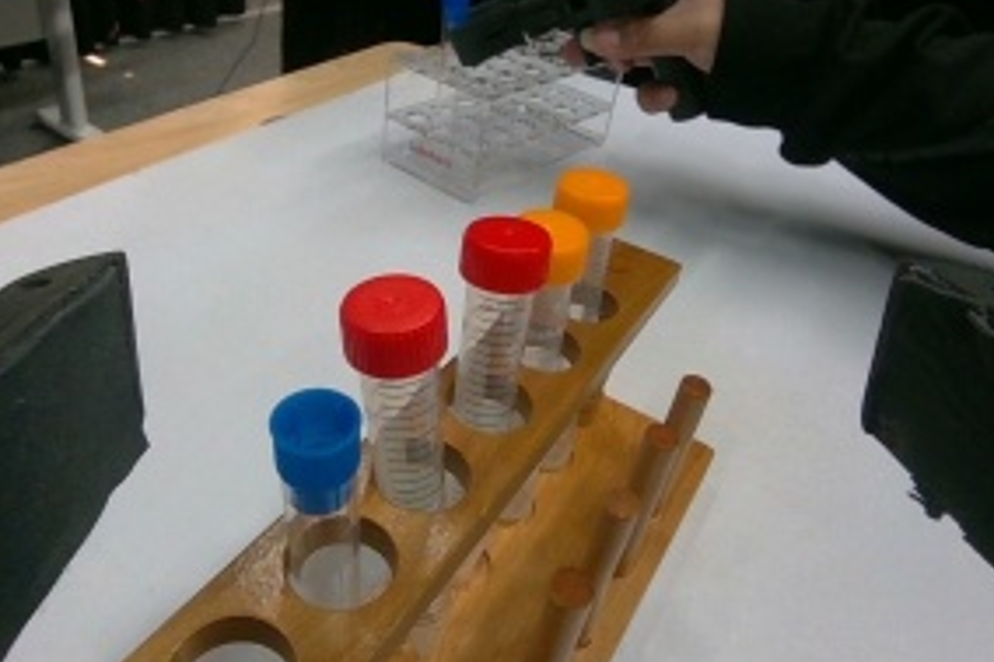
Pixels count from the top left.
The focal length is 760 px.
- I need the orange-capped tube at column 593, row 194 at the blue cap at column 313, row 418. Do I move it left or right in the picture?
- Left
- Picture-wise, does getting the blue cap at column 313, row 418 to the orange-capped tube require moving it down or up?
- Up
- To get the orange-capped tube over to the blue cap at column 313, row 418, would it have to move closer to the camera or farther from the camera?
- Closer
- Do you think the blue cap at column 313, row 418 is too wide for the gripper fingers if they open to 3cm? Return a boolean.
- False
